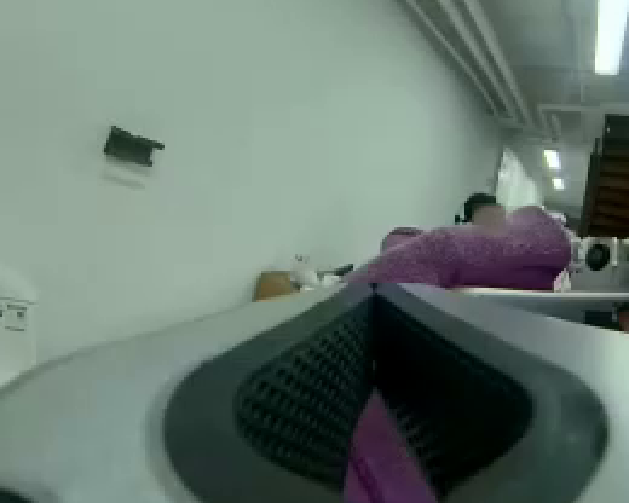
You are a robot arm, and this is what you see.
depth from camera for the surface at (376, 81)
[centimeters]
202.1
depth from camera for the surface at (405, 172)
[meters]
2.567
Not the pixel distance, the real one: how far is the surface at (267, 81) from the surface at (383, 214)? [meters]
1.324
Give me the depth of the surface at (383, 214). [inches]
98.7
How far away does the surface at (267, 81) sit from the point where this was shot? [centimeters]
148.7
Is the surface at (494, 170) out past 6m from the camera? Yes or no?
no
